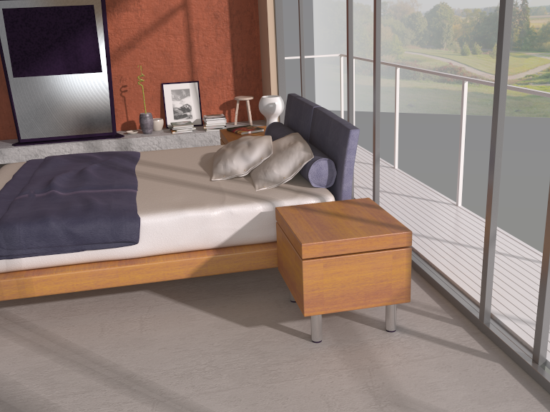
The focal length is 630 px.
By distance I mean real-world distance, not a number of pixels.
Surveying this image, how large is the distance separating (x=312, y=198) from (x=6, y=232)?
5.61 feet

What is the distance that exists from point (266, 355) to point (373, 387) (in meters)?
0.58

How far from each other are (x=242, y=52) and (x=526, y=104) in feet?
55.7

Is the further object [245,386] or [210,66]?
[210,66]

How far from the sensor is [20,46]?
7.09 metres

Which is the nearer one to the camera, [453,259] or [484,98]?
[453,259]

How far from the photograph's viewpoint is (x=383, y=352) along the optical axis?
10.2ft

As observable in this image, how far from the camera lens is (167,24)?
7742 millimetres

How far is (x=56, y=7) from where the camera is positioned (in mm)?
7083

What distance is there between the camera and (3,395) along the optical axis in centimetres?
290

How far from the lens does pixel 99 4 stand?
7.16 m

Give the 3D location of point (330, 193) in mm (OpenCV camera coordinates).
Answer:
(338, -77, 3845)

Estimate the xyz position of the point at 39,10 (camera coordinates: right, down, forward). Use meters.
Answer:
(-2.58, -2.14, 7.06)

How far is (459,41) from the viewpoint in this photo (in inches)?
892

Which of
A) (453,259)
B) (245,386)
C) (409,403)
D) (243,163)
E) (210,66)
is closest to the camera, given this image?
(409,403)

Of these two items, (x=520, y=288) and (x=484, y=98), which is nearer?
(x=520, y=288)

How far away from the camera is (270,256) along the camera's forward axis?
371 centimetres

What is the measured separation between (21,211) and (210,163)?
1.48 metres

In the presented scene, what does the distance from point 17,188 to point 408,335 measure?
2.69m

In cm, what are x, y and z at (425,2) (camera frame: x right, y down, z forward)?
(539, -726, 2284)

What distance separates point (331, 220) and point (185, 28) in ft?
17.0

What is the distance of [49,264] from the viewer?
353cm

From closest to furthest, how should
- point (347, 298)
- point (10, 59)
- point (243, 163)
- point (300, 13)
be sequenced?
point (347, 298)
point (243, 163)
point (300, 13)
point (10, 59)
